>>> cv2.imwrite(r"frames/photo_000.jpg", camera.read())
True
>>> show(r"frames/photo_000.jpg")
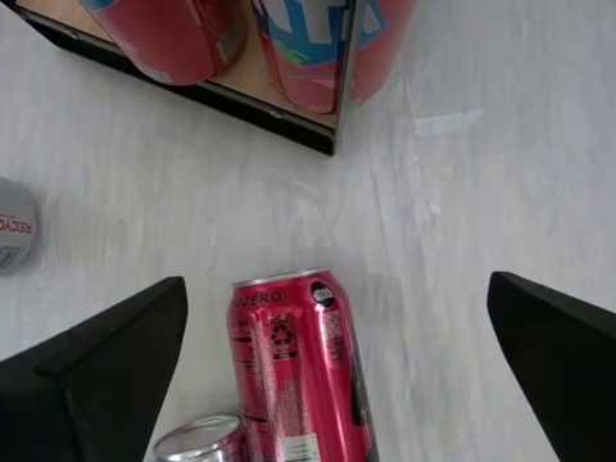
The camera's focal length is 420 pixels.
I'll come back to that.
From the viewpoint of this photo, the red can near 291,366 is 183 mm away.
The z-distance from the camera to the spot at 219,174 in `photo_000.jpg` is 260 mm.
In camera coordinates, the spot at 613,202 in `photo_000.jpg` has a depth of 252 mm.
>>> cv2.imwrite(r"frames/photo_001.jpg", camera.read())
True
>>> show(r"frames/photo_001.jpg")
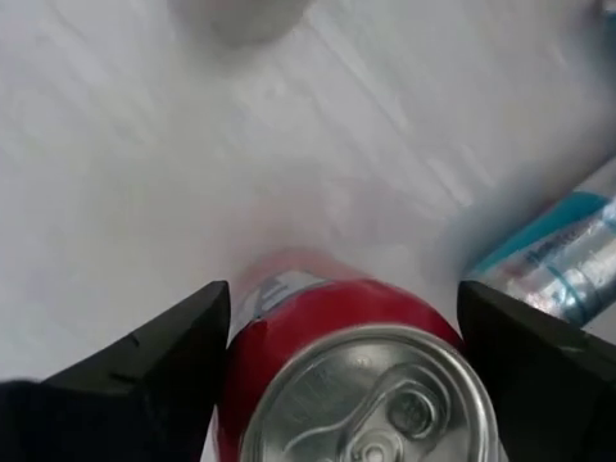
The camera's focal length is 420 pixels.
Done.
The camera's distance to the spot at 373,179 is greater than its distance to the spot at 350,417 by 119 mm.
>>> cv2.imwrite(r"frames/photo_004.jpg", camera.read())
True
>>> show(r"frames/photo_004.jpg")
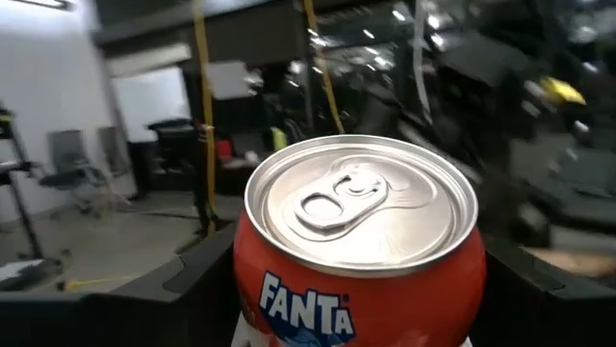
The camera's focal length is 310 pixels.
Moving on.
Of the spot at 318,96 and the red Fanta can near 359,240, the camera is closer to the red Fanta can near 359,240.
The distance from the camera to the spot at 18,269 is 2436 mm.
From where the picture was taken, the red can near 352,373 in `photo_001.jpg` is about 88 mm away.
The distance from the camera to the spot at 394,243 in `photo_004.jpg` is 70 mm.
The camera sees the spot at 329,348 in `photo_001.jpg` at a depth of 87 mm.
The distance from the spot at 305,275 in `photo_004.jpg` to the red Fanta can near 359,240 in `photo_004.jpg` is 14 mm.
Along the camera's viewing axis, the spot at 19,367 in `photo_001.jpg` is 191 mm out.
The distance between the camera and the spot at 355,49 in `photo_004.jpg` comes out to 3156 mm.
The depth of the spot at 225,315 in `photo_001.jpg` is 85 mm.
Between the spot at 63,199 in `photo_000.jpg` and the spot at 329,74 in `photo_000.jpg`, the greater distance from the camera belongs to the spot at 63,199 in `photo_000.jpg`.
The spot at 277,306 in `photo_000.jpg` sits 187 mm from the camera.
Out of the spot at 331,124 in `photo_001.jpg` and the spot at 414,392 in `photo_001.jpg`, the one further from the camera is the spot at 331,124 in `photo_001.jpg`.
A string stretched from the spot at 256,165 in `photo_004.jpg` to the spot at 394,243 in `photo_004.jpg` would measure 2189 mm.
